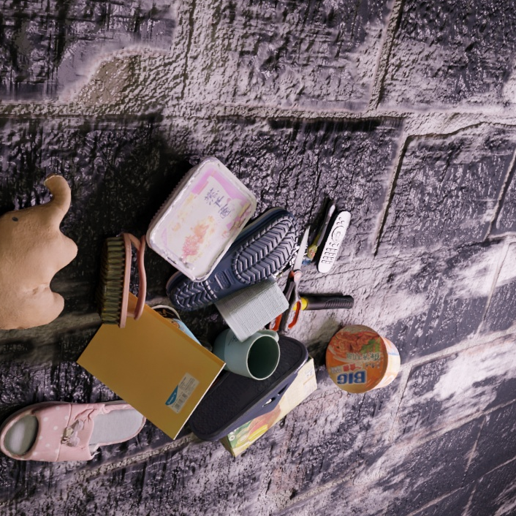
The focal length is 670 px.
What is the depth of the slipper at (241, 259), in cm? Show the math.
Edges: (173, 305), (295, 221)
Actual size across the view ≈ 25.4 cm
Size in pixels = √((295 − 173)² + (305 − 221)²) = 148 px
Depth = focal length × actual size / size in pixels = 670 × 25.4 / 148 = 115.0 cm
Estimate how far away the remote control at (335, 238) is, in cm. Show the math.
Edges: (344, 210), (320, 272)
Actual size across the view ≈ 13.3 cm
Size in pixels = √((344 − 320)² + (272 − 210)²) = 66 px
Depth = focal length × actual size / size in pixels = 670 × 13.3 / 66 = 135.0 cm
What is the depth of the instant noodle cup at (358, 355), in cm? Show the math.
Edges: (325, 358), (400, 358)
Actual size across the view ≈ 16.9 cm
Size in pixels = 400 − 325 = 75 px
Depth = focal length × actual size / size in pixels = 670 × 16.9 / 75 = 151.0 cm
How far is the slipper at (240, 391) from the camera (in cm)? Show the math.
Edges: (188, 428), (307, 351)
Actual size across the view ≈ 27.5 cm
Size in pixels = √((307 − 188)² + (428 − 351)²) = 142 px
Depth = focal length × actual size / size in pixels = 670 × 27.5 / 142 = 129.8 cm
